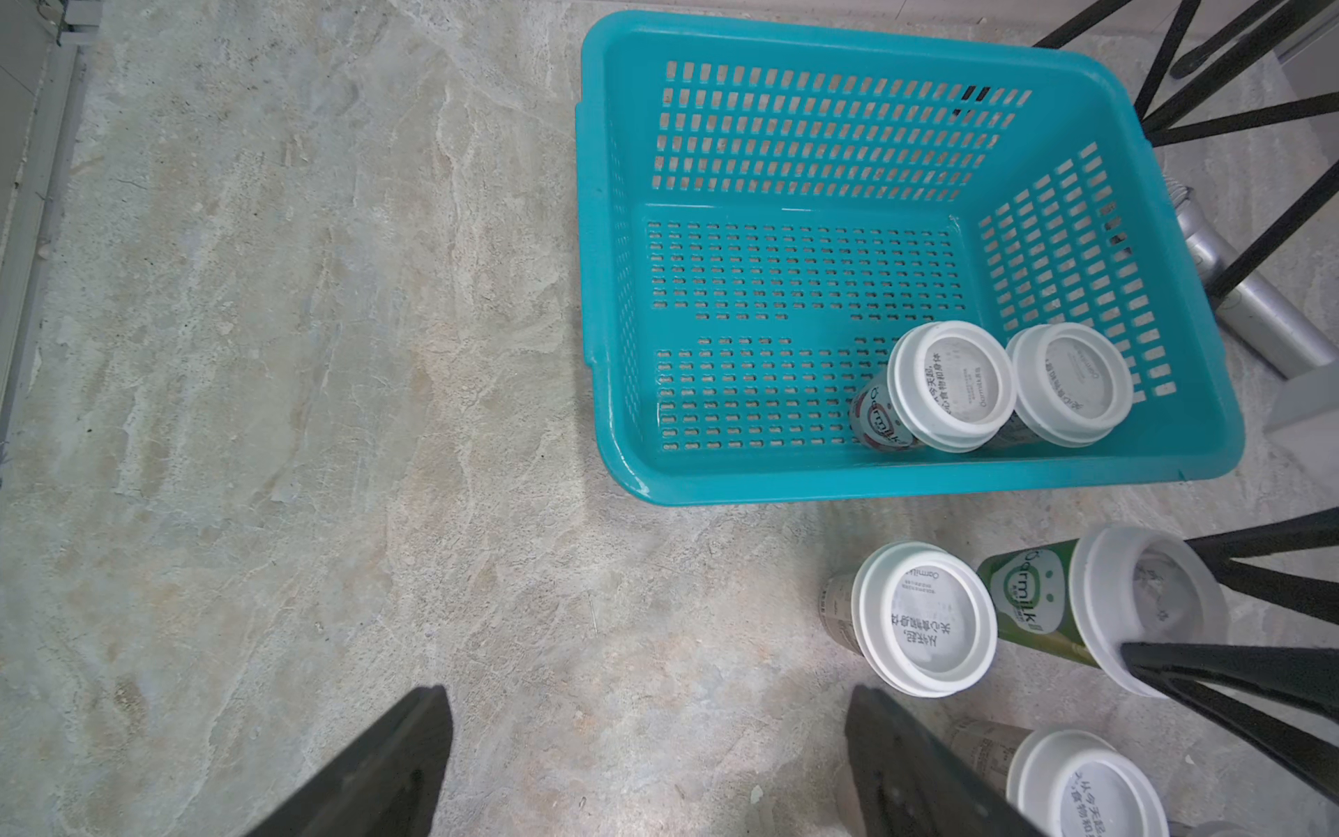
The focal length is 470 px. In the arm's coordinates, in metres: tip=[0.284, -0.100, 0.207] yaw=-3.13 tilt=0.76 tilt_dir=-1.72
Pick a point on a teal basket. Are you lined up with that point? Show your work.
Teal basket: at (834, 187)
Spot straight below the gripper: (605, 623)
Offset right in the picture ≈ 0.164 m
Offset up in the picture ≈ 0.288 m
Picture right, in the arm's axes = (cos(yaw), sin(yaw)) = (cos(-3.13), sin(-3.13)) = (-1.000, -0.012)
Picture up, in the arm's axes = (-sin(yaw), cos(yaw)) = (0.012, -1.000)
Move = offset right * picture right + offset up * picture up = 0.164 * (-1.000, -0.012) + 0.288 * (0.012, -1.000) = (-0.161, -0.290) m
New position = tip + move = (0.284, -0.100) + (-0.161, -0.290) = (0.123, -0.390) m
Length of the move = sqrt((-0.161)^2 + (-0.290)^2) = 0.332 m
Lined up (within 0.02 m)? 0.332 >= 0.02, so no
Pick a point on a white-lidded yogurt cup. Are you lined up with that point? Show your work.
White-lidded yogurt cup: at (909, 612)
Spot straight below the gripper: (605, 623)
Offset right in the picture ≈ 0.151 m
Offset up in the picture ≈ 0.007 m
Picture right, in the arm's axes = (cos(yaw), sin(yaw)) = (cos(-3.13), sin(-3.13)) = (-1.000, -0.012)
Picture up, in the arm's axes = (-sin(yaw), cos(yaw)) = (0.012, -1.000)
Move = offset right * picture right + offset up * picture up = 0.151 * (-1.000, -0.012) + 0.007 * (0.012, -1.000) = (-0.151, -0.009) m
New position = tip + move = (0.284, -0.100) + (-0.151, -0.009) = (0.133, -0.109) m
Length of the move = sqrt((-0.151)^2 + (-0.009)^2) = 0.151 m
Lined up (within 0.02 m)? 0.151 >= 0.02, so no
